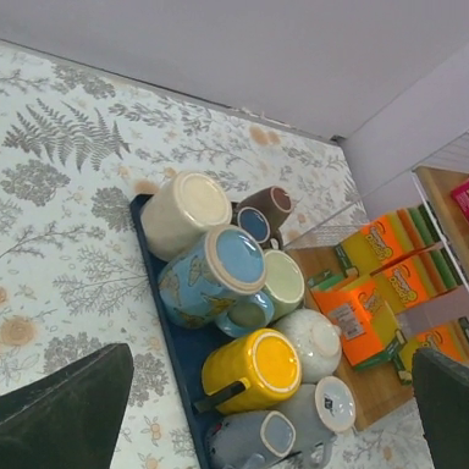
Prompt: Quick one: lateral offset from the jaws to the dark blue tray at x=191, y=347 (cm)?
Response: 9.9 centimetres to the left

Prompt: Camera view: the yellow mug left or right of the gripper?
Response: Left

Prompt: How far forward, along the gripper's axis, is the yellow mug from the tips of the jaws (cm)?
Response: 18.0 centimetres

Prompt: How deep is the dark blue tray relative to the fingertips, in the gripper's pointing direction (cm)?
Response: 23.4 centimetres

